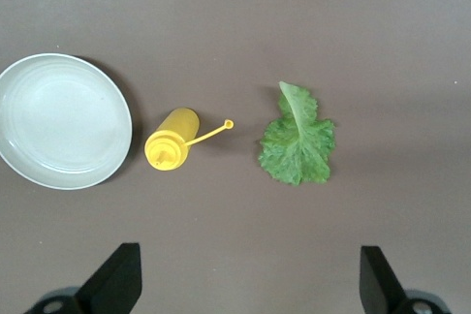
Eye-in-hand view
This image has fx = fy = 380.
Please report the left/right offset of the lettuce leaf from the gripper.
right 4.4 cm
Please report the left/right offset of the yellow squeeze bottle from the gripper.
left 10.9 cm
How far ahead of your fingertips is the yellow squeeze bottle, counting only the way the gripper faces?
~25.0 cm
